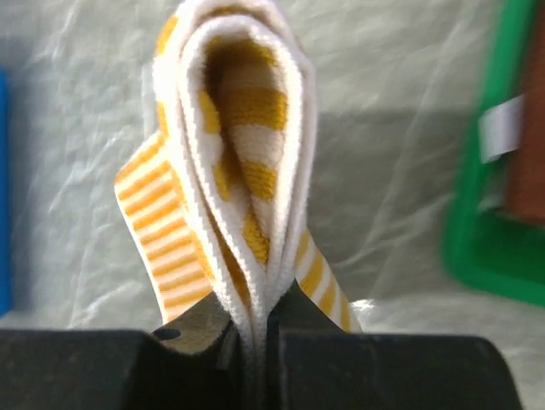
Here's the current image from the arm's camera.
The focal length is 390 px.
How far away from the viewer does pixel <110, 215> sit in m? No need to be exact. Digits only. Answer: 0.42
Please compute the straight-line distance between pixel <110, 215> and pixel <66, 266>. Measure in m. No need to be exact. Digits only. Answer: 0.11
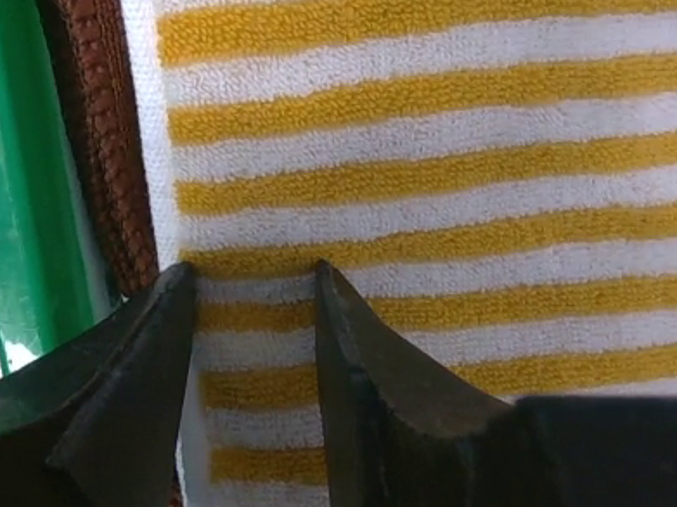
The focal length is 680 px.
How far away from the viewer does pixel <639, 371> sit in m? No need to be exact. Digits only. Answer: 0.16
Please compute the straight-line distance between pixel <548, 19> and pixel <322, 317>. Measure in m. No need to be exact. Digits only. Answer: 0.08
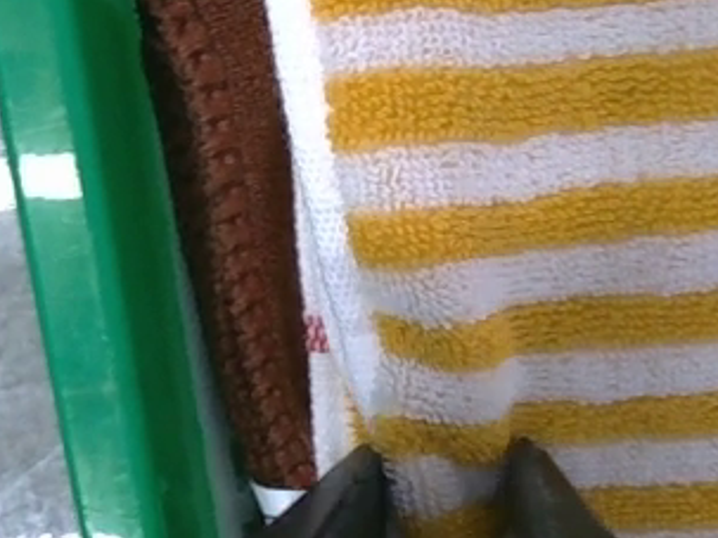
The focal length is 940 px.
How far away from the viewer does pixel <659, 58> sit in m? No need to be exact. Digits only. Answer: 0.13
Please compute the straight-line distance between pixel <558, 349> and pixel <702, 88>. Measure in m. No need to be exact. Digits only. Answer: 0.04
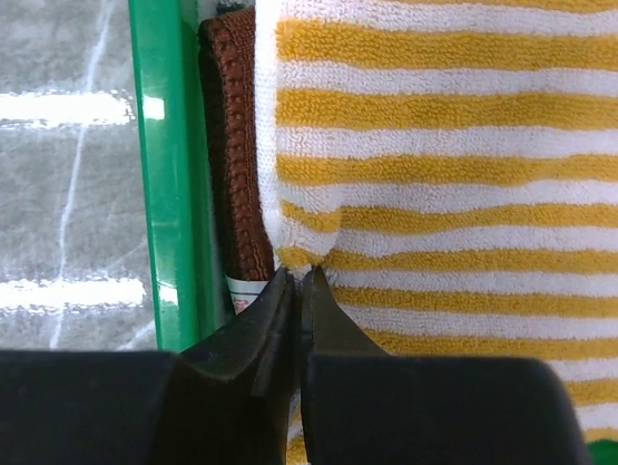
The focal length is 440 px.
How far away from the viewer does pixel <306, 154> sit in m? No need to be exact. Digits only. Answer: 0.13
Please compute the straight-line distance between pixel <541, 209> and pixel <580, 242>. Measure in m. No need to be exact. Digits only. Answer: 0.02
